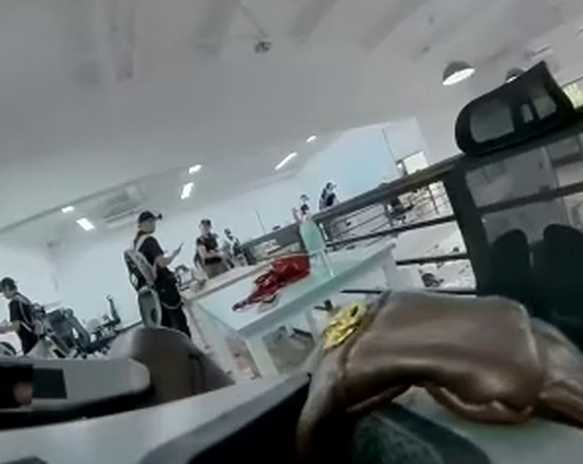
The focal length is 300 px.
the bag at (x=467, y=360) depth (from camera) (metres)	0.07
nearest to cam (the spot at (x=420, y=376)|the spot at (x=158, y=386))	spot at (x=420, y=376)
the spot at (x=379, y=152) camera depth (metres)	5.96
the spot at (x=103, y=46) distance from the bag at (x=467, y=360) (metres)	3.75
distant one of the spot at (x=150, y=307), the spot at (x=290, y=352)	spot at (x=150, y=307)
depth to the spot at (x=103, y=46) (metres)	2.54
